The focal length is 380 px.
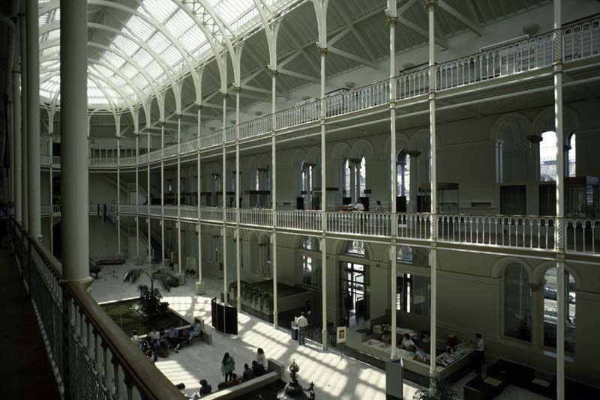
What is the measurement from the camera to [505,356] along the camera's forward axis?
12.9 m

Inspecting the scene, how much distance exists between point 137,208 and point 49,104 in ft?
39.1

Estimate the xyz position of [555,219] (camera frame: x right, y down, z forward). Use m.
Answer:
(5.92, 0.44, 8.80)

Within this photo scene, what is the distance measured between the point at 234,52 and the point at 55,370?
16967mm

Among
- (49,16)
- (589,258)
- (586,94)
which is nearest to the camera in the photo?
(589,258)

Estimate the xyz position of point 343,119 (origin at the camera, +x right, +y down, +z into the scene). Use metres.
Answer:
(1.54, -2.88, 13.55)

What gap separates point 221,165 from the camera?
1185 inches

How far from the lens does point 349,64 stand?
18.6 meters

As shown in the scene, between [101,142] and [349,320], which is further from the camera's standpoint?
[101,142]

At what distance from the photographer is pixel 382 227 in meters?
12.3

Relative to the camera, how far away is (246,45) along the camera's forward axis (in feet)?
67.5

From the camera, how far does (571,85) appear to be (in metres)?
8.80

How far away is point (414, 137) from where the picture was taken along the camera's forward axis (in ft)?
52.6

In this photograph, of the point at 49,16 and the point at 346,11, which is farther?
the point at 49,16

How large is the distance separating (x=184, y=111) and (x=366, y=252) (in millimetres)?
15691

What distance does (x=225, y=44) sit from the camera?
19.6 meters

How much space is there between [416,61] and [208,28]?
11.3 m

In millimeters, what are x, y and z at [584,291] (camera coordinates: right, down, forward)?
(8479, 2737, 11312)

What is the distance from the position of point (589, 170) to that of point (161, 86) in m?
25.0

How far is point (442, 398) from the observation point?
849 centimetres

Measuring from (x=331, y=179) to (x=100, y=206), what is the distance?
23019mm

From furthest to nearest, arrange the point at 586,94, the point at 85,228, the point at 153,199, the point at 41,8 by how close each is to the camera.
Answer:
the point at 153,199
the point at 41,8
the point at 586,94
the point at 85,228

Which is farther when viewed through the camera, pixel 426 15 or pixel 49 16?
pixel 49 16
